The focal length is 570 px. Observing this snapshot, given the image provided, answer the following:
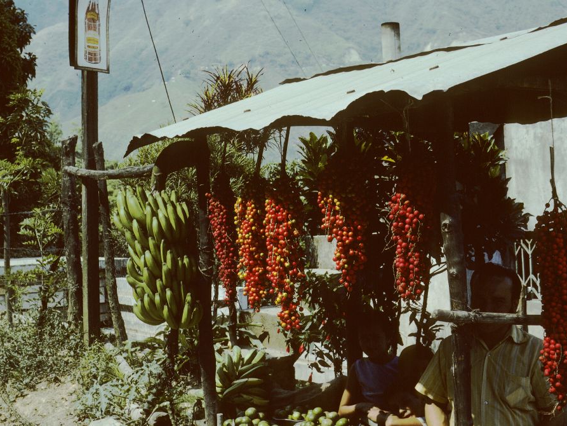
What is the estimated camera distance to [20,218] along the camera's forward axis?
17409 mm

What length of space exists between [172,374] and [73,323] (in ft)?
8.85

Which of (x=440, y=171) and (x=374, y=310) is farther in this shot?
(x=374, y=310)

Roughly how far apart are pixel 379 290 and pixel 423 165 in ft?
5.39

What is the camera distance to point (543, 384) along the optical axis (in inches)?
113

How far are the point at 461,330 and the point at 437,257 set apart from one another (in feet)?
1.94

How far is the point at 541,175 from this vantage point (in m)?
6.97

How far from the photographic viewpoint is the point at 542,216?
97.6 inches

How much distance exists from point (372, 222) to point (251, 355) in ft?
6.14

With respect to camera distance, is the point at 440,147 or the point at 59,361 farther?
the point at 59,361

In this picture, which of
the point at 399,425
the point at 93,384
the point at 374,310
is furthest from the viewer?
the point at 93,384

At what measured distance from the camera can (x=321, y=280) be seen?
15.6ft

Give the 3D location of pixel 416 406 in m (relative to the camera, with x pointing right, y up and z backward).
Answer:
(0.85, -1.24, -3.67)

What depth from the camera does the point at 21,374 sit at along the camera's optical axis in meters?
6.58

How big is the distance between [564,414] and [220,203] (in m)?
2.38

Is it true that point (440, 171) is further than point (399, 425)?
No

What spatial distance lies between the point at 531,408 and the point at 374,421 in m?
1.20

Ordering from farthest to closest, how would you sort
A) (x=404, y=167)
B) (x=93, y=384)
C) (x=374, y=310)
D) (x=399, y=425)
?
1. (x=93, y=384)
2. (x=374, y=310)
3. (x=399, y=425)
4. (x=404, y=167)

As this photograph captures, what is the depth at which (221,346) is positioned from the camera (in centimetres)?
597

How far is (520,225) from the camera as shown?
3.67 metres

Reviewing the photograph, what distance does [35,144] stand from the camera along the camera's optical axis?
1042 cm

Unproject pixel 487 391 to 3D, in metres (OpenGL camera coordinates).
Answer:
(1.04, -0.90, -2.91)

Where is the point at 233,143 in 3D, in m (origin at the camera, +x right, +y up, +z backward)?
(-1.02, 1.42, -11.65)
